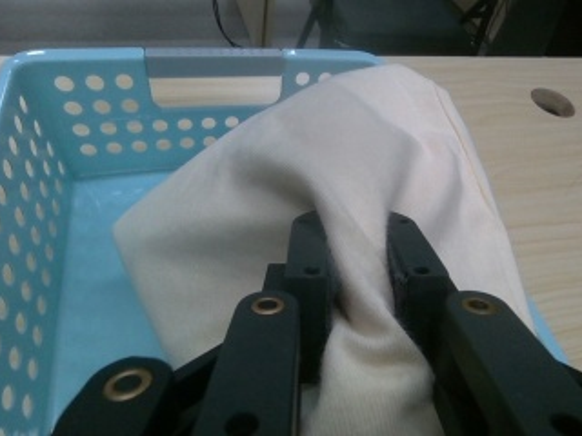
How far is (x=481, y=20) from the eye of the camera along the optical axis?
102.3 cm

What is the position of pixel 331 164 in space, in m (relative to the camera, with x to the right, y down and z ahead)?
(0.013, -0.017, 0.122)

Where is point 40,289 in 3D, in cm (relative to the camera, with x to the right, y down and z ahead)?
(-12.0, 3.5, 19.6)

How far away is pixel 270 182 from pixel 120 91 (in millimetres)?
144

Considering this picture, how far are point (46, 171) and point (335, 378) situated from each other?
21.6cm

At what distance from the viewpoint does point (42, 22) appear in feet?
4.770

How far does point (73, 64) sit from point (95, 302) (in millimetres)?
128

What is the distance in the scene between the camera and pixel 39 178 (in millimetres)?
213

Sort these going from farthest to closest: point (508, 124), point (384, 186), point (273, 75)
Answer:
point (508, 124)
point (273, 75)
point (384, 186)

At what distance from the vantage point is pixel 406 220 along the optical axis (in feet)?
0.358

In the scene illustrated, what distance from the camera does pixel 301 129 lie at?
0.145 meters

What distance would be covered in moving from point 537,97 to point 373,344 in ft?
1.466

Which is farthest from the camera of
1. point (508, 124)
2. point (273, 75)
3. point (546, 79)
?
point (546, 79)

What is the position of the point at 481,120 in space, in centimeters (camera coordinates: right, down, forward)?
(18.3, -9.4, 36.8)

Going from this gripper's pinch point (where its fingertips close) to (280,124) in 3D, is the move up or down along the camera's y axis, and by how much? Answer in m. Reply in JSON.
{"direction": "up", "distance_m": 0.044}

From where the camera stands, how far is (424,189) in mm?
138

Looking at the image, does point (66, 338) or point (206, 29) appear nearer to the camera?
point (66, 338)

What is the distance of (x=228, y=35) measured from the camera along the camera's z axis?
153.6 centimetres

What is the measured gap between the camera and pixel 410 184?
0.136 metres

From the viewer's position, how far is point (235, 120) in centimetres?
26.5

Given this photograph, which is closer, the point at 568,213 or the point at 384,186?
the point at 384,186

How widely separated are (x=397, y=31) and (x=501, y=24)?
2.394ft

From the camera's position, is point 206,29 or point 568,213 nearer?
point 568,213

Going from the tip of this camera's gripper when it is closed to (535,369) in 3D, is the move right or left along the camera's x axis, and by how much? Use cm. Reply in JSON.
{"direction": "right", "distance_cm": 1.9}

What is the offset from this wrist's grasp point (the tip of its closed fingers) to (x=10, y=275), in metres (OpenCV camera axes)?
(-0.133, 0.016, 0.058)

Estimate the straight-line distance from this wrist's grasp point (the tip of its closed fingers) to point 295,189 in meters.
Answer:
0.025

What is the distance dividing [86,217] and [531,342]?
0.251 metres
